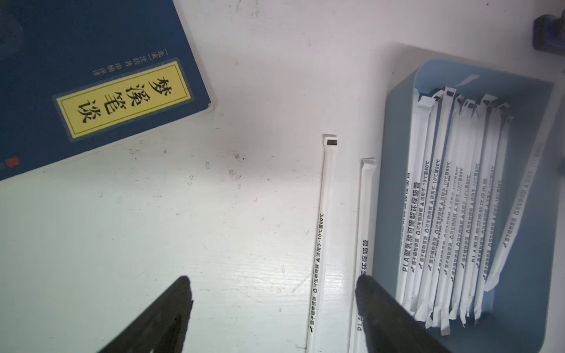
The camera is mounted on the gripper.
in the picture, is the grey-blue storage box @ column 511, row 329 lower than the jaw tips Yes.
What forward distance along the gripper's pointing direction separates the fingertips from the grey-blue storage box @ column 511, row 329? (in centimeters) ~6.4 centimeters.
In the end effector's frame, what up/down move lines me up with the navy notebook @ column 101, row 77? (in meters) Up: 0.081 meters.
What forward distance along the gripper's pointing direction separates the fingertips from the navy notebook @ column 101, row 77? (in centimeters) ~10.6 centimeters.
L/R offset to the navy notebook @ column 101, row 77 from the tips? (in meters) Left: 0.138 meters.
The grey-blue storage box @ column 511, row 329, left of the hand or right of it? Right.
